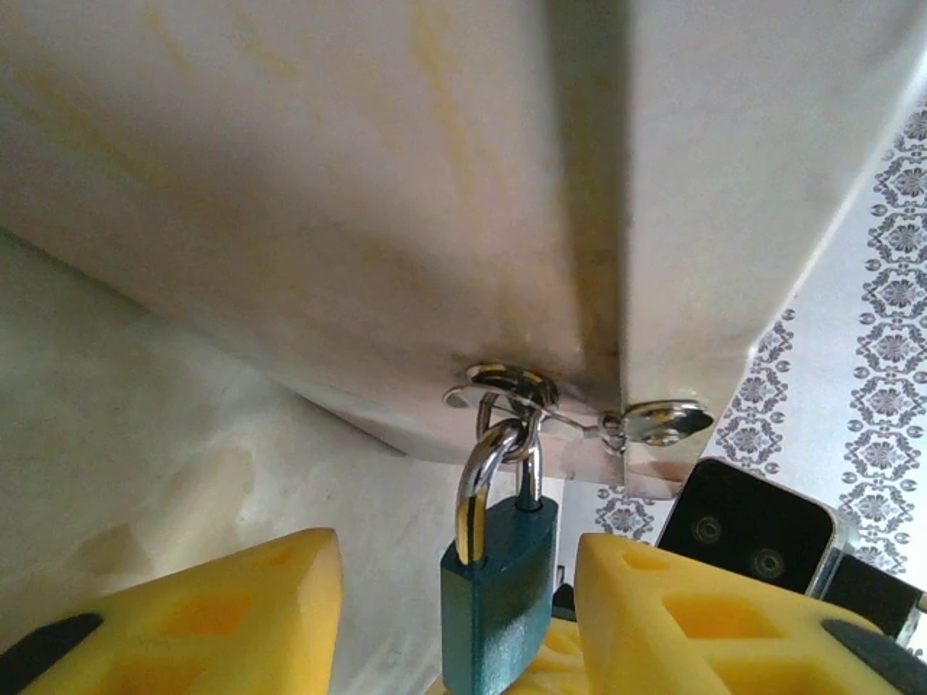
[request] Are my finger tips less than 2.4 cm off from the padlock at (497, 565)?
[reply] Yes
